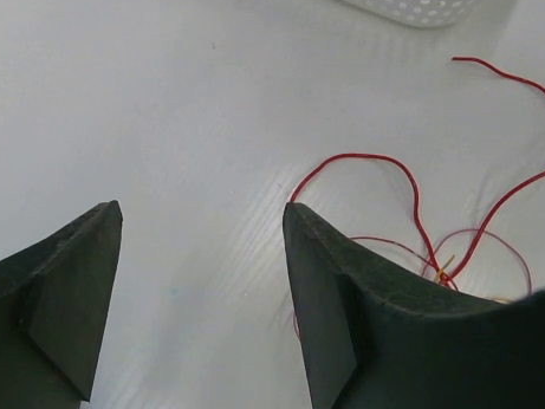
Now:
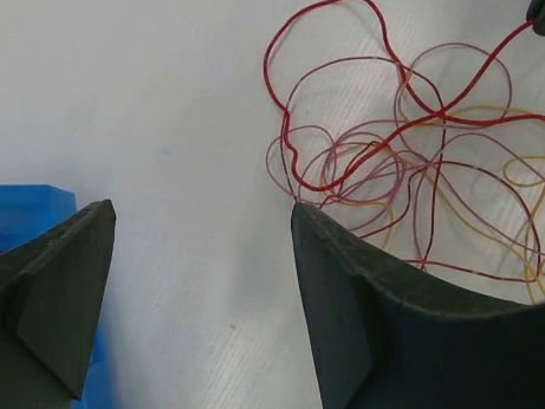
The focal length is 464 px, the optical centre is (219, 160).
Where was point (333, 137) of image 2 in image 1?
hidden
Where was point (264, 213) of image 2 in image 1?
[277, 379]
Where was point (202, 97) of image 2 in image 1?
[221, 232]
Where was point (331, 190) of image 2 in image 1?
hidden
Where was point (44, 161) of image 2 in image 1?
hidden
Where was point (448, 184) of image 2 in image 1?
hidden
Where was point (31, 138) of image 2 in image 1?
[9, 241]
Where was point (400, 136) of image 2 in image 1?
hidden
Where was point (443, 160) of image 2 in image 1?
hidden
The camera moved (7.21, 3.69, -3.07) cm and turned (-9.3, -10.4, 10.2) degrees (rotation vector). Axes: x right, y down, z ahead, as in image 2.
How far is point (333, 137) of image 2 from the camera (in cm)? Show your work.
Match in image 1: hidden, so can't triangulate
Depth by eye ≈ 30.5 cm
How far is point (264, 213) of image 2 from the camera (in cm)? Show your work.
Match in image 1: (277, 379)
Lens distortion: small
Without the rotation = (277, 379) rotated by (9.3, 10.4, -10.2) degrees = (391, 280)
Parallax in x = 391 - 264 = 127 px
Pixels from centre = 391 - 219 = 172 px
Depth = (focal length · move right - pixels from centre · move ahead) / parallax = (464 · 7.21 - 172 · (-3.07)) / 127 = (3345.44 - (-528.04)) / 127 = 3873.48 / 127 = 30.5 cm
